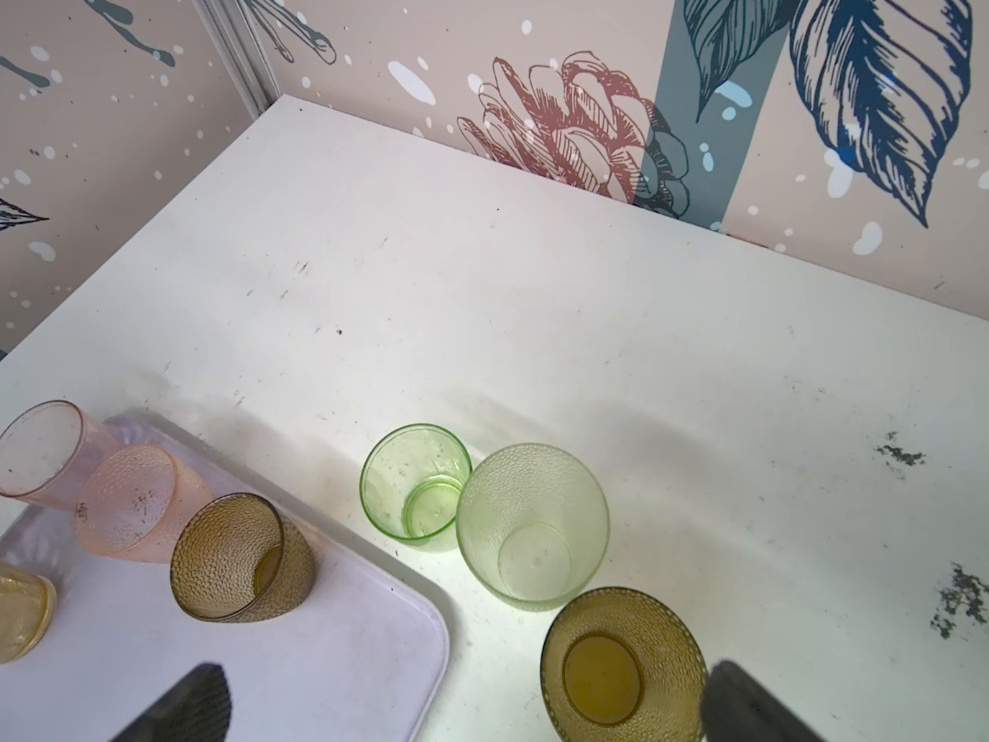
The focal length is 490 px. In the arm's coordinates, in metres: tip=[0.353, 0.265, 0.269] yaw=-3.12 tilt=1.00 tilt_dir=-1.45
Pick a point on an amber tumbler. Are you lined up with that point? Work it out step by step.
Amber tumbler: pixel (624, 672)
Where the gripper would land, going straight down: (524, 699)
Gap right in the picture ~ 0.064 m
Gap up in the picture ~ 0.014 m
Picture right, in the arm's axes = (cos(yaw), sin(yaw)) = (cos(-3.12), sin(-3.12)) = (-1.000, -0.022)
Picture up, in the arm's axes = (-sin(yaw), cos(yaw)) = (0.022, -1.000)
Move = gap right * picture right + gap up * picture up = 0.064 * (-1.000, -0.022) + 0.014 * (0.022, -1.000) = (-0.064, -0.015) m
Target = tip + move = (0.353, 0.265) + (-0.064, -0.015) = (0.289, 0.250) m
Distance to move = sqrt((-0.064)**2 + (-0.015)**2) = 0.066 m
Lined up (within 0.02 m)? 0.066 >= 0.02, so no
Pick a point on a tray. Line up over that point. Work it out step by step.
Tray: pixel (332, 672)
Where the gripper would land, going straight down: (524, 699)
Gap right in the picture ~ -0.131 m
Gap up in the picture ~ 0.017 m
Picture right, in the arm's axes = (cos(yaw), sin(yaw)) = (cos(-3.12), sin(-3.12)) = (-1.000, -0.022)
Picture up, in the arm's axes = (-sin(yaw), cos(yaw)) = (0.022, -1.000)
Move = gap right * picture right + gap up * picture up = -0.131 * (-1.000, -0.022) + 0.017 * (0.022, -1.000) = (0.131, -0.014) m
Target = tip + move = (0.353, 0.265) + (0.131, -0.014) = (0.484, 0.251) m
Distance to move = sqrt(0.131**2 + (-0.014)**2) = 0.132 m
Lined up already (within 0.02 m)? 0.132 >= 0.02, so no
